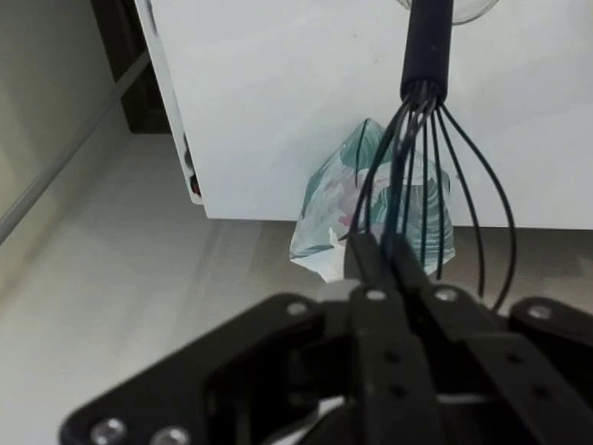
Looking through the camera, the spot at pixel [129, 430] is about 8.5 cm away.
Depth-wise, of the spot at pixel [381, 61] and the spot at pixel [24, 186], the nearer is the spot at pixel [381, 61].
Of the spot at pixel [374, 281] and the spot at pixel [425, 422], the one nearer the lens is the spot at pixel [425, 422].
